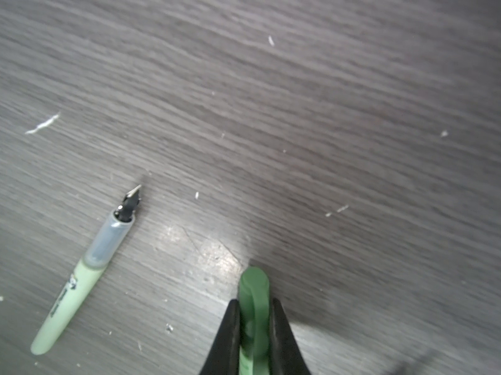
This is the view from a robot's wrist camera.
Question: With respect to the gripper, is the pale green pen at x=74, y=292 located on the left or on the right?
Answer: left

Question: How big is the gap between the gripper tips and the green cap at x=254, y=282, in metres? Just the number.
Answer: 0.015

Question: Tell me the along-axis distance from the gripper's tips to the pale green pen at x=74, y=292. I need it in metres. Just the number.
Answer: 0.011

